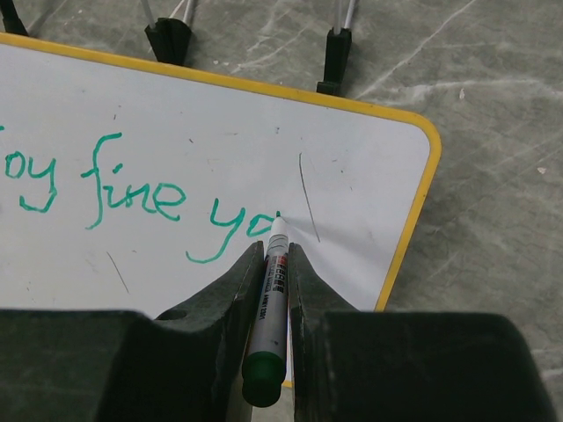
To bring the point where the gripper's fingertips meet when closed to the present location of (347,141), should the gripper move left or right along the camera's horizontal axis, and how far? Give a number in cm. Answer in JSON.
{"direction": "right", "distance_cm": 3.6}

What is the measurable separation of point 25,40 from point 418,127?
21.1cm

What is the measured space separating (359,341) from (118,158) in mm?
202

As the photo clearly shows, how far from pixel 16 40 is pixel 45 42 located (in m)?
0.016

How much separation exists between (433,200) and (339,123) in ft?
0.385

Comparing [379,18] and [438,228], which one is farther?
[379,18]

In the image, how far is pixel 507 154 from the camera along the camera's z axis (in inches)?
9.63

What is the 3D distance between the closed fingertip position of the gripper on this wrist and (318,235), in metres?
0.058

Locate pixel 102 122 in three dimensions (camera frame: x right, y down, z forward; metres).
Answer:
(-0.104, -0.049, 0.193)

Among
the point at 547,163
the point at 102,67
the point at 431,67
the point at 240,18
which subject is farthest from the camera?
the point at 240,18

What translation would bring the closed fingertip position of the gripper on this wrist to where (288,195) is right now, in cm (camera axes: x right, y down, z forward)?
(0.6, -2.6, 4.7)

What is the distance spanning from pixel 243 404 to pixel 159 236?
14.9 centimetres

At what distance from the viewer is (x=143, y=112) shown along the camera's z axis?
0.188m

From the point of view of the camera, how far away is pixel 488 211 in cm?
24.5

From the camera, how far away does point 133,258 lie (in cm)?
22.5

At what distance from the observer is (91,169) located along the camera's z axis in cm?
20.4

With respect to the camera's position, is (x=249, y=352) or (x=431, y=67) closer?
(x=249, y=352)

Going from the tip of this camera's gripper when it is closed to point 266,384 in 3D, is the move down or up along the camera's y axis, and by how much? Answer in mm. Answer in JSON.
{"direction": "down", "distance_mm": 21}

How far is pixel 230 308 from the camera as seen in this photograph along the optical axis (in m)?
0.081

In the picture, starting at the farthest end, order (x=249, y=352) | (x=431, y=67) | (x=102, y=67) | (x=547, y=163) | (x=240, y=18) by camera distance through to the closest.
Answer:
(x=240, y=18) > (x=431, y=67) > (x=547, y=163) > (x=102, y=67) > (x=249, y=352)

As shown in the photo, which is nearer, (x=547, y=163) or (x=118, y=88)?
(x=118, y=88)

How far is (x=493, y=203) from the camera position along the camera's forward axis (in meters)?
0.245

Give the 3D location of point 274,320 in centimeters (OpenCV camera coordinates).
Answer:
(-0.4, 3.0, 9.4)

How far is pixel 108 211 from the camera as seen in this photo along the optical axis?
21.4 cm

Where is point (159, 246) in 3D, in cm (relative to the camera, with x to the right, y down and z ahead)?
(-8.2, 2.4, 21.9)

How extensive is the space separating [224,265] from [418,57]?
213mm

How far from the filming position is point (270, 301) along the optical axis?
0.344 ft
